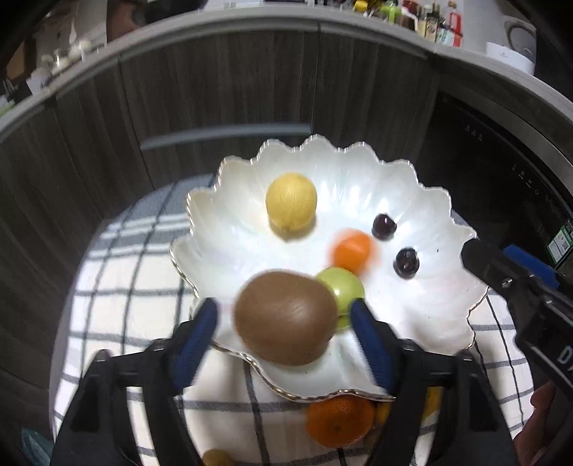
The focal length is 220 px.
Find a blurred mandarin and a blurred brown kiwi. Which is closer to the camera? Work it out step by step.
Blurred mandarin: pixel (352, 251), depth ≈ 17.0 cm
Blurred brown kiwi: pixel (285, 317), depth ≈ 10.6 cm
Compare the depths: 10.6 < 17.0
Closer to the camera: blurred brown kiwi
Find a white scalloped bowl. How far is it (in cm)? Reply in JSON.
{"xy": [412, 186], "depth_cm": 23.3}
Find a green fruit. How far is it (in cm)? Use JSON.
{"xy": [344, 287], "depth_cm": 15.1}
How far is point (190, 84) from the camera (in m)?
0.47
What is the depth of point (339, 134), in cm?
63.6
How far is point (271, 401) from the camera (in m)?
0.14
